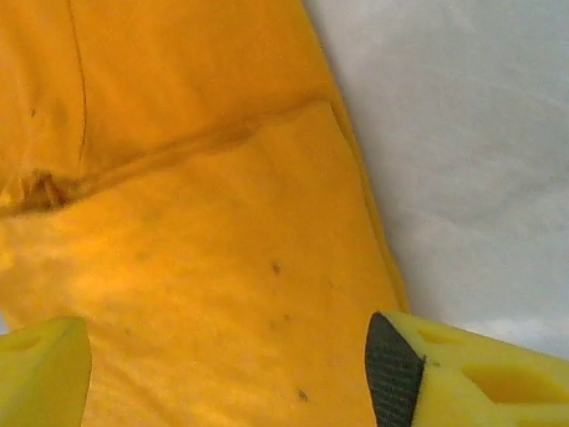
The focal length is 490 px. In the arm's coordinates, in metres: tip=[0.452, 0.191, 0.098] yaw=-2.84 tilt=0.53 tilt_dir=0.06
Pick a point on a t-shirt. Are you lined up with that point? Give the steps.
T-shirt: at (176, 80)
Spot straight below the gripper: (345, 194)
Error right in the image ≈ -0.062 m
Error up in the image ≈ 0.032 m
Image right, in the arm's axes = (cos(yaw), sin(yaw)) = (cos(-2.84), sin(-2.84)) = (-0.955, -0.297)
Image up, in the arm's axes = (-sin(yaw), cos(yaw)) = (0.297, -0.955)
Move = error right * image right + error up * image up = -0.062 * (-0.955, -0.297) + 0.032 * (0.297, -0.955) = (0.069, -0.012) m
New position = tip + move = (0.452, 0.191) + (0.069, -0.012) = (0.521, 0.179) m
Length of the move = sqrt(0.069^2 + (-0.012)^2) = 0.070 m
Lined up (within 0.02 m)? 0.070 >= 0.02, so no
